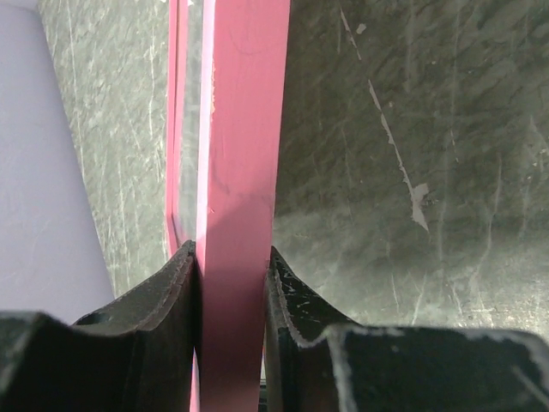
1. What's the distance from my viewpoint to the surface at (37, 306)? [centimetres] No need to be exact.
Approximately 52 cm.
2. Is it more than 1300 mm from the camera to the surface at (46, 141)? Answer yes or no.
No
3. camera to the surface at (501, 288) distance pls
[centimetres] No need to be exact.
Maybe 24 cm.
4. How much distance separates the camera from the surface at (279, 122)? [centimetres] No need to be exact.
About 11 cm from the camera.
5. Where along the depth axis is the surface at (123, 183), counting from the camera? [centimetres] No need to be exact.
It's 52 cm away.
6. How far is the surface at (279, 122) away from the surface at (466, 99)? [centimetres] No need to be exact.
Roughly 18 cm.
